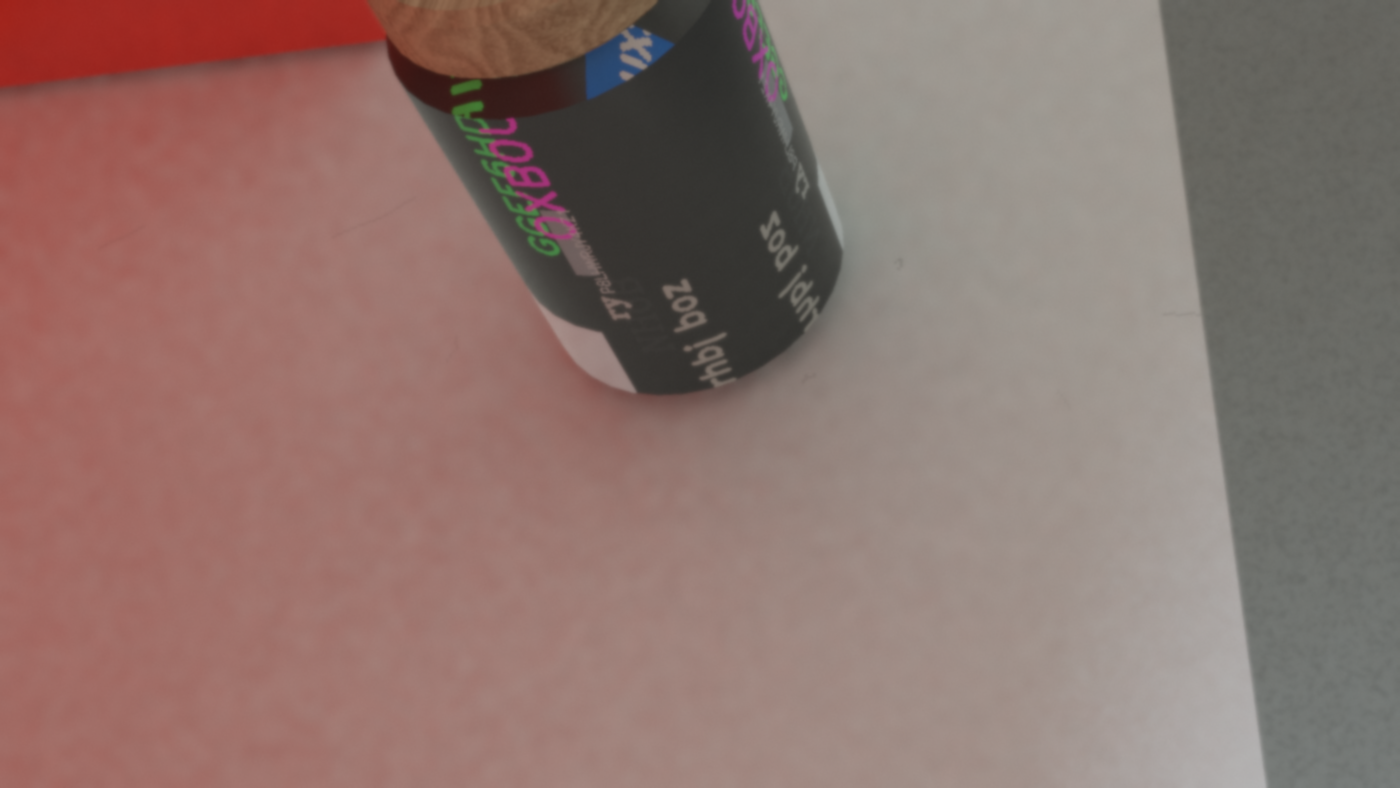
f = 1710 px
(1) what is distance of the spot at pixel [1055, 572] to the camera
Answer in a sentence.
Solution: Along the camera's viewing axis, the spot at pixel [1055, 572] is 11.8 inches out.
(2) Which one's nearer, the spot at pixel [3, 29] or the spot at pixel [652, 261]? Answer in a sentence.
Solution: Between the spot at pixel [3, 29] and the spot at pixel [652, 261], the one that comes first in depth is the spot at pixel [652, 261].
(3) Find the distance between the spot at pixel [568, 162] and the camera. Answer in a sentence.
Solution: The estimated depth of the spot at pixel [568, 162] from the camera is 11.3 inches.
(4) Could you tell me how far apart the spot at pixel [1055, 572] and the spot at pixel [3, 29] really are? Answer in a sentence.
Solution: The spot at pixel [3, 29] lies at a distance from the spot at pixel [1055, 572] of about 12.7 inches.
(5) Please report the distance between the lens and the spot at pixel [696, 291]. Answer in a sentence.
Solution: The spot at pixel [696, 291] has a depth from the camera of 12.4 inches.
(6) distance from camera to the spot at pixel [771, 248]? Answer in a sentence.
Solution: From the viewpoint of this photo, the spot at pixel [771, 248] is 12.6 inches away.
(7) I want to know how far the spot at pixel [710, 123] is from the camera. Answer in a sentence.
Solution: The distance from the camera to the spot at pixel [710, 123] is 11.5 inches.
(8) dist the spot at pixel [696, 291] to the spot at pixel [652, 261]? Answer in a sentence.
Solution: The 3D distance between the spot at pixel [696, 291] and the spot at pixel [652, 261] comes to 0.5 inches.
